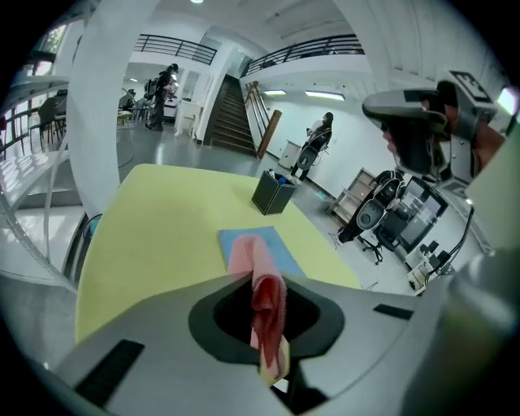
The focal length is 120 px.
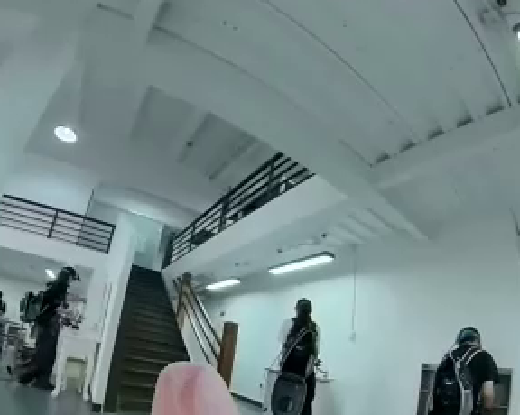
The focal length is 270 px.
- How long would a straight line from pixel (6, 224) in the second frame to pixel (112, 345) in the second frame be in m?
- 4.27 m
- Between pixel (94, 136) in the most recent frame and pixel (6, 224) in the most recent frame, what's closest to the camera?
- pixel (6, 224) in the most recent frame
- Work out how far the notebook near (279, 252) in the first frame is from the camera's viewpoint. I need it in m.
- 0.28 m
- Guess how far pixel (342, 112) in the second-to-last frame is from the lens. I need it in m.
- 2.34 m
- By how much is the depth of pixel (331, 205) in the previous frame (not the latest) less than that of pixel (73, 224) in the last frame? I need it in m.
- 2.58 m
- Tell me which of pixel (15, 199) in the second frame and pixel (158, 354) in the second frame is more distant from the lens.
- pixel (15, 199) in the second frame
